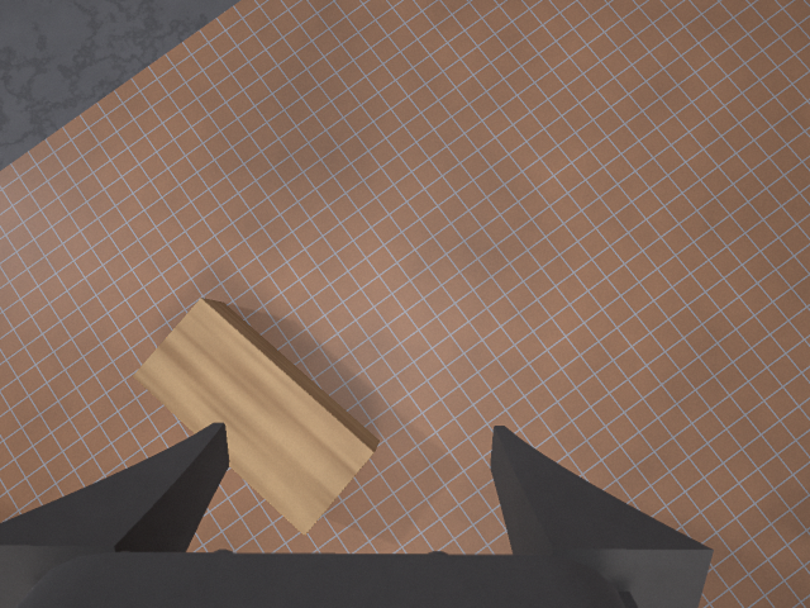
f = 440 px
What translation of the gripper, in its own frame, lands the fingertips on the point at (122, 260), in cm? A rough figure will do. left 12 cm; up 4 cm; forward 9 cm
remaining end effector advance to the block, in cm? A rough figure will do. 5 cm
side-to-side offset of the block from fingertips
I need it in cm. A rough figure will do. left 4 cm
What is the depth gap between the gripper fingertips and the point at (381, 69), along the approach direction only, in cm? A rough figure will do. 12 cm
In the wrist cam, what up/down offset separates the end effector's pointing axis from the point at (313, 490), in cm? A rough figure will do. down 4 cm
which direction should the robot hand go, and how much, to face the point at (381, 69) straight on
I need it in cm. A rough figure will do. right 0 cm; up 12 cm
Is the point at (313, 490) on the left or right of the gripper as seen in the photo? left
